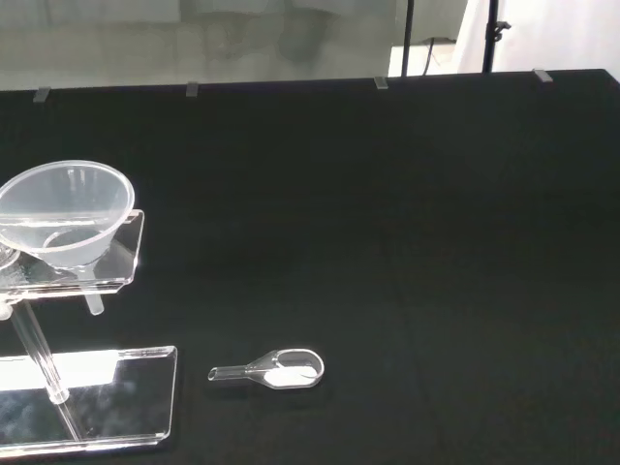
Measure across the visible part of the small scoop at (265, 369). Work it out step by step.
Real size: about 10.4 cm
Edge pixels: (212, 369), (324, 369)
Size in pixels = 324 - 212 = 112 px
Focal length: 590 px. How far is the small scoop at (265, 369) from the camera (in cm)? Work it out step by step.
Depth = focal length * real size / size in pixels = 590 * 10.4 / 112 = 54.8 cm
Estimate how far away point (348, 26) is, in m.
1.005
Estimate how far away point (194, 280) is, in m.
0.645
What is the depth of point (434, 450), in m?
0.505
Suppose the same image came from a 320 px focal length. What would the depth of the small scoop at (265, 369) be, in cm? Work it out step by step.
Depth = focal length * real size / size in pixels = 320 * 10.4 / 112 = 29.7 cm
